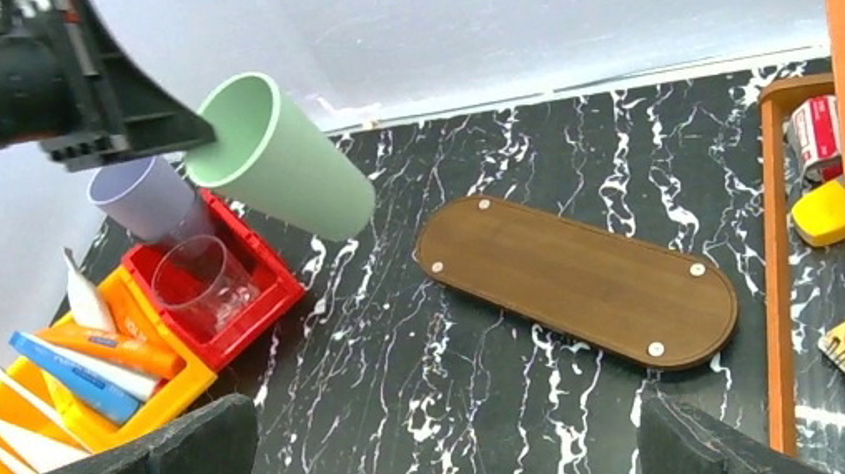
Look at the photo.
- How far away from the viewer does the cup seen at (271, 162) sit in millimeters? No need to be exact. Leave out the unit.
= 429
- What is the Euclidean distance from the gripper fingertips to the wooden tray seen at (652, 303) in millimeters? No need to be exact. Leave out the unit.
= 392
- Operator check: the cup seen at (271, 162) left or right of TCP?
= left
